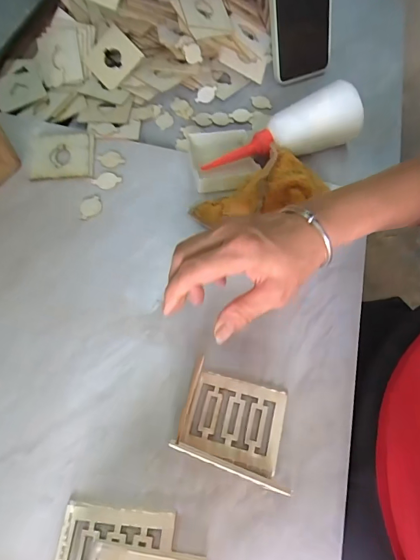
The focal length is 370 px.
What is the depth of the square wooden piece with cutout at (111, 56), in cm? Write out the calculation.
Edges: (130, 40), (95, 76)
Actual span: about 6.7 cm
Span in the image = sqrt((130 - 95)^2 + (76 - 40)^2) = 50 px
Depth = focal length * actual span / span in the image = 370 * 6.7 / 50 = 49.6 cm
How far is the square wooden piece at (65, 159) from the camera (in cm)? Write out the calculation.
Edges: (30, 156), (94, 156)
Actual span: about 7.4 cm
Span in the image = 94 - 30 = 64 px
Depth = focal length * actual span / span in the image = 370 * 7.4 / 64 = 42.8 cm
